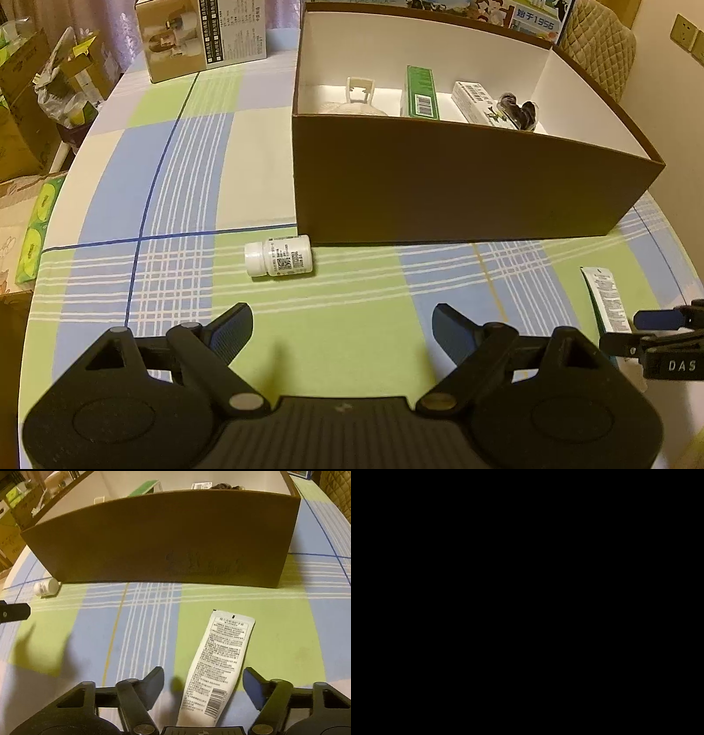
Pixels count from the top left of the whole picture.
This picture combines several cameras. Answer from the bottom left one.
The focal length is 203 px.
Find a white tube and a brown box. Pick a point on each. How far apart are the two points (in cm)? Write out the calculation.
White tube: at (217, 671), depth: about 17.4 cm
Brown box: at (163, 544), depth: about 18.7 cm
Offset in the image plane: about 13.1 cm
Depth offset = 18.7 - 17.4 = 1.3 cm
Total distance = sqrt(offset in the image plane^2 + depth offset^2) = sqrt(13.1^2 + 1.3^2) = 13.2 cm
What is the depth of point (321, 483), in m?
0.435
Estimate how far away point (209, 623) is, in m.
0.200
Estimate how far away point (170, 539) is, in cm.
18.2
